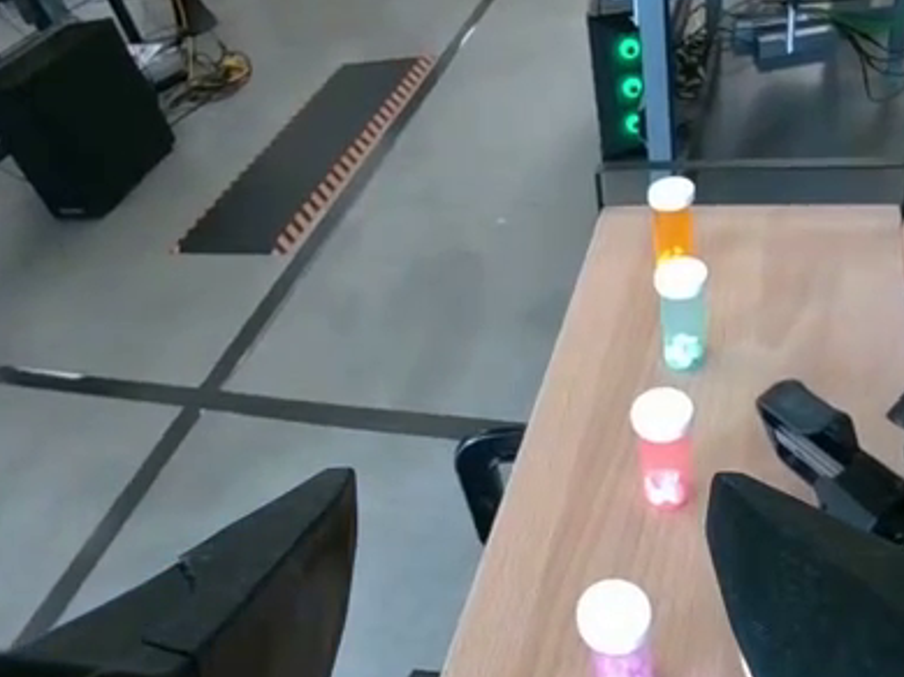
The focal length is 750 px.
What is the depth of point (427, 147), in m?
2.952
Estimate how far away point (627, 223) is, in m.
0.534
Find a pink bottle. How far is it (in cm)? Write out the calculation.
Location: (610, 603)
Endpoints: (588, 645), (648, 643)
Apparent size = √((648 - 588)² + (645 - 643)²) = 60 px
Real size ≈ 2.1 cm
Distance = focal length · real size / apparent size = 750 · 2.1 / 60 = 26.2 cm
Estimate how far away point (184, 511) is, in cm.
184.3
